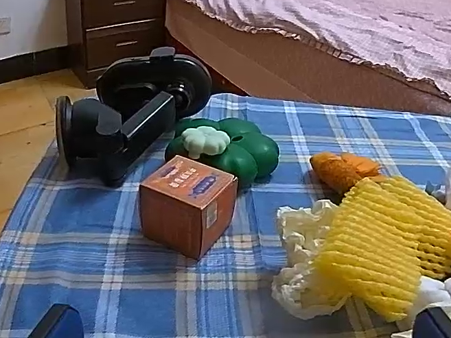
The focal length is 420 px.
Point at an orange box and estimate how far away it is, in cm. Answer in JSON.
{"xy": [185, 203], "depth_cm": 25.3}
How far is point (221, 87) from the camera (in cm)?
160.0
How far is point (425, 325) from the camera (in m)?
0.10
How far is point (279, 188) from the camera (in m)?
0.35
